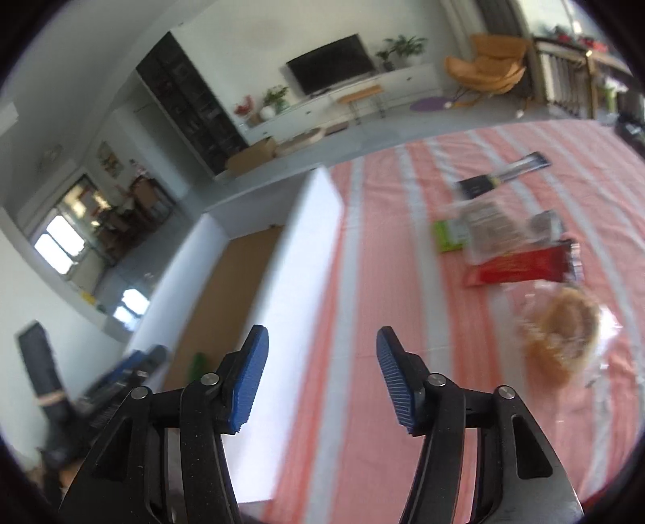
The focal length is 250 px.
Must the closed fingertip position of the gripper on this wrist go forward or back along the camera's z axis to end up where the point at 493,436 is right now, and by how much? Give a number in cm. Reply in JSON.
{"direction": "back", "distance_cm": 7.7}

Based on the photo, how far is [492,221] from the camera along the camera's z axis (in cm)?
24.9

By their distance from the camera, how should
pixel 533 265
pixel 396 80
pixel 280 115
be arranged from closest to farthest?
pixel 533 265 → pixel 396 80 → pixel 280 115

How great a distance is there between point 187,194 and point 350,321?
435.9 centimetres

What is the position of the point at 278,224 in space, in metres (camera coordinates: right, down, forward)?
(-0.085, -0.089, 0.510)

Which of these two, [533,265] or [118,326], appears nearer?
[533,265]

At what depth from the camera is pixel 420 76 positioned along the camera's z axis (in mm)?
1860

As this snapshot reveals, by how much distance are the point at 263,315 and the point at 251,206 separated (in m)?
0.32

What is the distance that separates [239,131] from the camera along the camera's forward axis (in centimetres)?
270.8

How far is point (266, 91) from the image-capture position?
240.5 centimetres

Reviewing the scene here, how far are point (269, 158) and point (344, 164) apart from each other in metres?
2.37

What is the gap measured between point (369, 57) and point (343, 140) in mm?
1126

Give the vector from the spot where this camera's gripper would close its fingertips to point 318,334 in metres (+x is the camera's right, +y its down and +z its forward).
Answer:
(-0.003, 0.050, 0.179)

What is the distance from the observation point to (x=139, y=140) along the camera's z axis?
296.2 centimetres

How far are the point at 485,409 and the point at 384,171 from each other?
0.50m

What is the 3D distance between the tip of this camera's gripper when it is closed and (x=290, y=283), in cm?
14.6

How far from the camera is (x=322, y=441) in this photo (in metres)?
0.21

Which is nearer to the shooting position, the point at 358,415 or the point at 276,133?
the point at 358,415

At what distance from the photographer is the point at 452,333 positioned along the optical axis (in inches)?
9.06

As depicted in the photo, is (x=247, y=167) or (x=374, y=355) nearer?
(x=374, y=355)

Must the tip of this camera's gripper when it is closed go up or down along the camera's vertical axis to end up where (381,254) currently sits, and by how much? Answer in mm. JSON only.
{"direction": "up", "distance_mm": 55}

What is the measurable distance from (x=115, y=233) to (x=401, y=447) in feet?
16.74

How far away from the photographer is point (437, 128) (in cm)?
152.6

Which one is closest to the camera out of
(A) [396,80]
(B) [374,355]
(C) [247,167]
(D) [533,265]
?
(D) [533,265]

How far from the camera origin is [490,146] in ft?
1.27

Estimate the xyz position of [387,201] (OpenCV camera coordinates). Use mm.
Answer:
(120, -116, 417)

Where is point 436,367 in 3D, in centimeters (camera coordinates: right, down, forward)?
(11.8, 10.1, 21.6)
